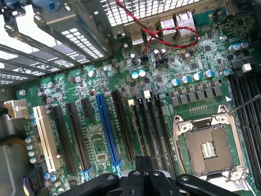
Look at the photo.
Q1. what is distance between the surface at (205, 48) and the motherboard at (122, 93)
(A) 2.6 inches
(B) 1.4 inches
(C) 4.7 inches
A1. C

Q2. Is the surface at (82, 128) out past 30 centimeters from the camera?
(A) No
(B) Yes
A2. A

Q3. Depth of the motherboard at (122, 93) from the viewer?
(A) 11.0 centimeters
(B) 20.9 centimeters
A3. B

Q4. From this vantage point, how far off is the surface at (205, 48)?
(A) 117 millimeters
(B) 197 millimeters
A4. B

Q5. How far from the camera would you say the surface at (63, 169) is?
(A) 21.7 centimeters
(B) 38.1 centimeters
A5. A

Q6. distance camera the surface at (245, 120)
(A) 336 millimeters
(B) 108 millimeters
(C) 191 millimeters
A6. C

